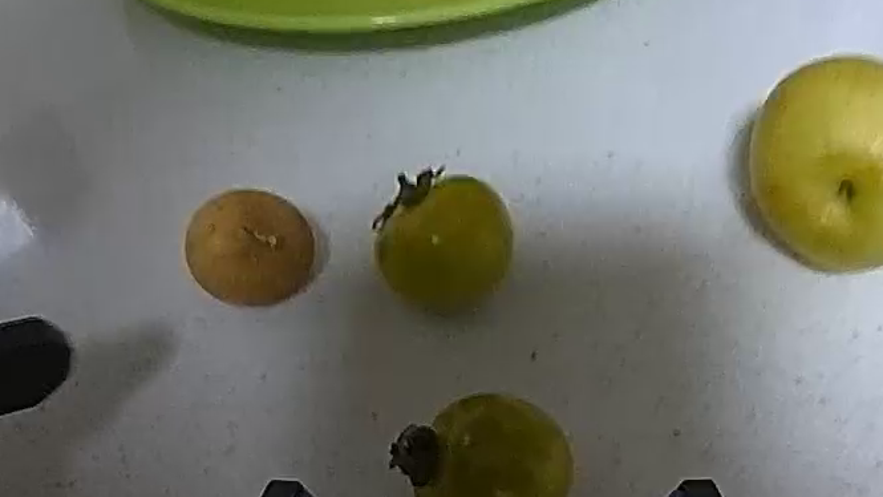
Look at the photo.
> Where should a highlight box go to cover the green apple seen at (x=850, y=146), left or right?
Right
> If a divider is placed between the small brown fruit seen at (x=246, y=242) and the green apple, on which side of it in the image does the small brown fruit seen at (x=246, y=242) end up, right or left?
Left
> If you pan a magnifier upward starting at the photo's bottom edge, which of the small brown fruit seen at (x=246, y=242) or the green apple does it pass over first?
The small brown fruit
